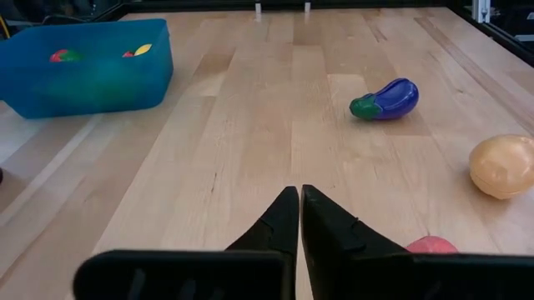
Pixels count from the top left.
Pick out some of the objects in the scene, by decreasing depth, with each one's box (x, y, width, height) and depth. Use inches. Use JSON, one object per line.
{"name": "red green toy vegetable", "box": [50, 49, 33, 13], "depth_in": 13.5}
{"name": "blue plastic bin", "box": [0, 19, 173, 99], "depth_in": 10.9}
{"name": "purple toy eggplant", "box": [350, 78, 69, 42], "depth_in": 10.5}
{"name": "tan toy potato", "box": [469, 135, 65, 64], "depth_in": 7.5}
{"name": "red toy vegetable", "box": [406, 236, 52, 17], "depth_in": 6.2}

